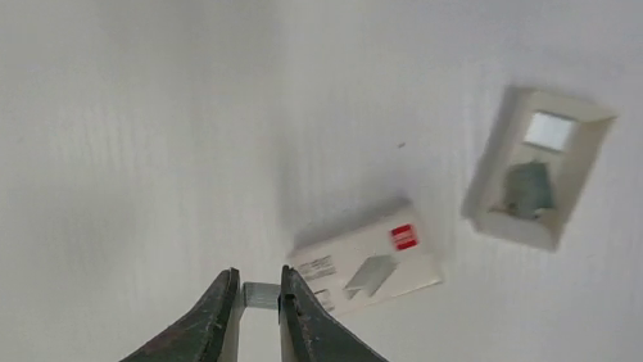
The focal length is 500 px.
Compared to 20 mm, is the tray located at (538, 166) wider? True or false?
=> True
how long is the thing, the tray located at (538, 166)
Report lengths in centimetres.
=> 5.7 cm
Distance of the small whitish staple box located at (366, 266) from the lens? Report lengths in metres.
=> 0.194 m
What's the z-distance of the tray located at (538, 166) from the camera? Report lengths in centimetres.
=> 18.7 cm
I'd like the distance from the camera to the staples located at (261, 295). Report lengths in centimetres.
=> 15.2 cm
